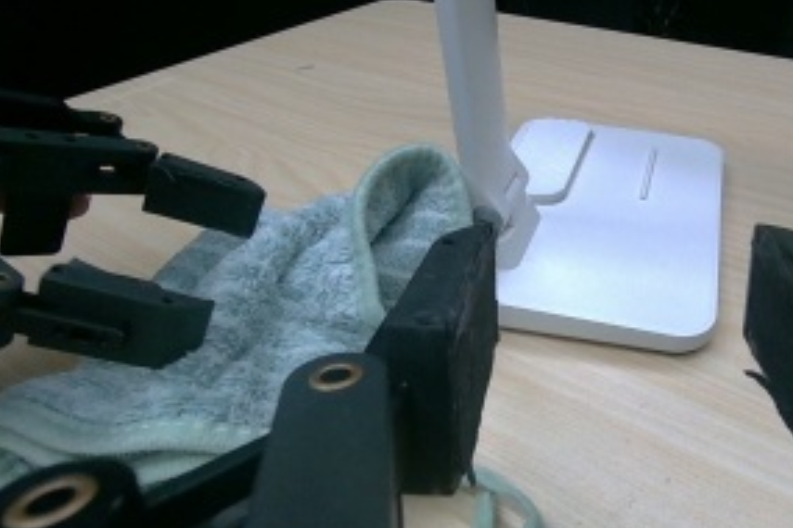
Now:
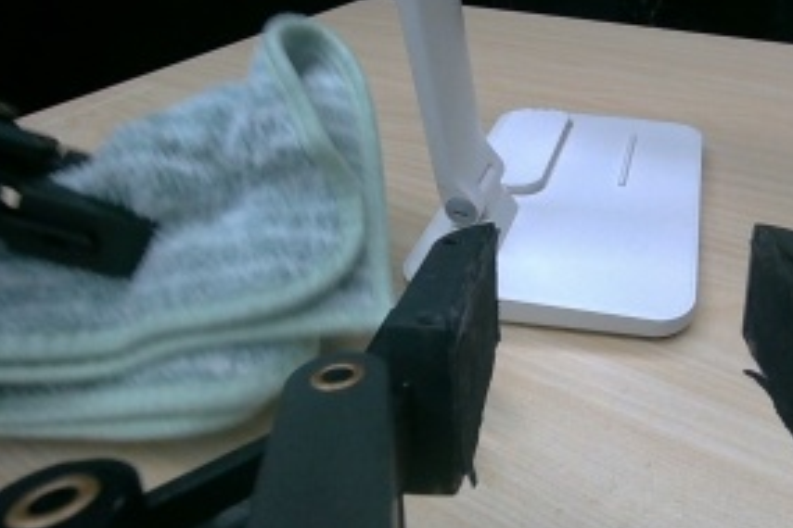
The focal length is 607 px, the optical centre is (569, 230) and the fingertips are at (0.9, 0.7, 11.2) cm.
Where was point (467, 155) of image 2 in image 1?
[496, 162]
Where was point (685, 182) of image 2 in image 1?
[706, 197]
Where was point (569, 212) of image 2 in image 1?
[590, 224]
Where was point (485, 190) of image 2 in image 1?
[511, 199]
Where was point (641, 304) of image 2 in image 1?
[661, 319]
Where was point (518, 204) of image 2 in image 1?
[540, 214]
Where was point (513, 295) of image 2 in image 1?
[535, 305]
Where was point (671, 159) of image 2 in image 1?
[692, 174]
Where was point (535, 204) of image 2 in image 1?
[557, 214]
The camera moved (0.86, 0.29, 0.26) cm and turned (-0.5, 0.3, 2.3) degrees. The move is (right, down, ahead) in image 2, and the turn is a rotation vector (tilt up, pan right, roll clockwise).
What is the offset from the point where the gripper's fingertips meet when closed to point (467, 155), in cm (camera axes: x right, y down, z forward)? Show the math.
Same point in image 1: (496, 162)
Lens distortion: small
With the camera's turn undone = (496, 162) rotated by (0.5, -0.3, -2.3) degrees = (490, 160)
Shift in x = 490 − 467 = 23 px
Pixels from centre = 490 − 569 = -79 px
Depth = (focal length × move right − pixels from centre × move ahead) ÷ shift = (607 × 0.86 − (-79) × 0.26) ÷ 23 = (522.02 − (-20.54)) ÷ 23 = 542.56 ÷ 23 = 23.6 cm
Right of the camera = (x − centre x) × depth ÷ focal length = (467 − 569) × 23.6 ÷ 607 = -4.0 cm
Down from the camera = (y − centre y) × depth ÷ focal length = (155 − 230) × 23.6 ÷ 607 = -2.9 cm
From the fingertips = (right, down, depth) − fingertips = (-4.0, -2.9, 23.6) − (0.9, 0.7, 11.2) = (-4.9, -3.6, 12.4) cm
Would closing now pinch that exact spot? no
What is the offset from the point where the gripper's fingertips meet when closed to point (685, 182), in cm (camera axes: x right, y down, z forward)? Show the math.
Same point in image 1: (706, 197)
Lens distortion: small
With the camera's turn undone = (706, 197) rotated by (0.5, -0.3, -2.3) degrees = (701, 186)
Shift in x = 701 − 685 = 16 px
Pixels from centre = 701 − 569 = 132 px
Depth = (focal length × move right − pixels from centre × move ahead) ÷ shift = (607 × 0.86 − 132 × 0.26) ÷ 16 = (522.02 − 34.32) ÷ 16 = 487.7 ÷ 16 = 30.5 cm
Right of the camera = (x − centre x) × depth ÷ focal length = (685 − 569) × 30.5 ÷ 607 = 5.8 cm
Down from the camera = (y − centre y) × depth ÷ focal length = (182 − 230) × 30.5 ÷ 607 = -2.4 cm
From the fingertips = (right, down, depth) − fingertips = (5.8, -2.4, 30.5) − (0.9, 0.7, 11.2) = (4.9, -3.1, 19.3) cm
Would closing now pinch that exact spot? no
